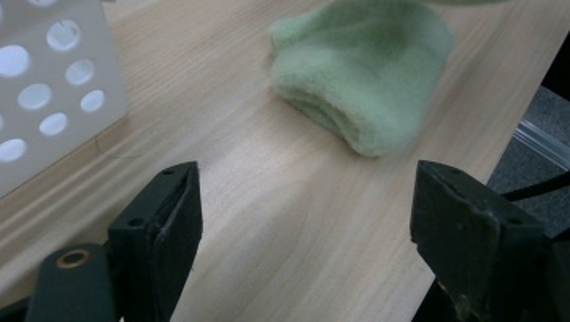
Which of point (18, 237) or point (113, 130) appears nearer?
point (18, 237)

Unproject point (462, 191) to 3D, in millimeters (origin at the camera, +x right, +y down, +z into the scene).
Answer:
(40, 7, 77)

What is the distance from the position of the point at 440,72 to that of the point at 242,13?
112mm

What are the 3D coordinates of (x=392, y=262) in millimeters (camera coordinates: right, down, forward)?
(43, 40, 137)

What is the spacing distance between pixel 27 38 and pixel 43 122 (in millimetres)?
32

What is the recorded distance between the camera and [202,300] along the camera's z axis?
118mm

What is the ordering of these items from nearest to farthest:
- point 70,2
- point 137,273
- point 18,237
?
1. point 137,273
2. point 70,2
3. point 18,237

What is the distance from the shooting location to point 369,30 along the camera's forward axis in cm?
16.5

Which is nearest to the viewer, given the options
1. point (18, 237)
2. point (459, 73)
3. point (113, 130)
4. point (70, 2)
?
point (70, 2)

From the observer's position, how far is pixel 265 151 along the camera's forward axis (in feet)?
0.50

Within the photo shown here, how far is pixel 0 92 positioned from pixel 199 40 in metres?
0.10

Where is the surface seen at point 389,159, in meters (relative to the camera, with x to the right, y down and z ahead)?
(0.049, -0.001, 0.161)

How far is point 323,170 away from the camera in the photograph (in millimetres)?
152

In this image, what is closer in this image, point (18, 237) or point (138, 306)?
point (138, 306)

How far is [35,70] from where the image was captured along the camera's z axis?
9.6 cm

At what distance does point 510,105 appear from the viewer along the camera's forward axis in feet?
0.64

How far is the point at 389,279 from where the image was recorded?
13.3cm

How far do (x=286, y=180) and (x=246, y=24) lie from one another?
0.314 feet

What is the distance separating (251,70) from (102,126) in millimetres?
74

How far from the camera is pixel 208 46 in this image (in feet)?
0.58

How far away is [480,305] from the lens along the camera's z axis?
6.8 centimetres

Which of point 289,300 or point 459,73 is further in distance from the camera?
point 459,73
